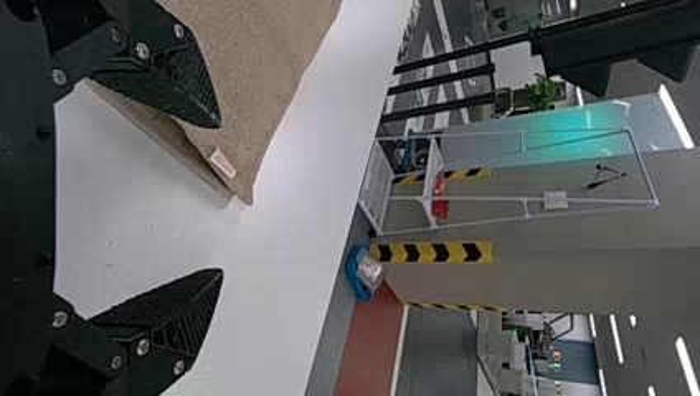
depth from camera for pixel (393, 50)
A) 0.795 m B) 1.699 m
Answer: A)
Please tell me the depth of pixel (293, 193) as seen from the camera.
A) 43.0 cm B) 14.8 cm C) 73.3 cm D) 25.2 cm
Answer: A)
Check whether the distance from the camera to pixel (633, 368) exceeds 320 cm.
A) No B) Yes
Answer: B)
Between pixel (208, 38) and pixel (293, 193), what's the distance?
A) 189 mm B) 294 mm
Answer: A)
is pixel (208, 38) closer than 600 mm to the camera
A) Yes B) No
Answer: A)
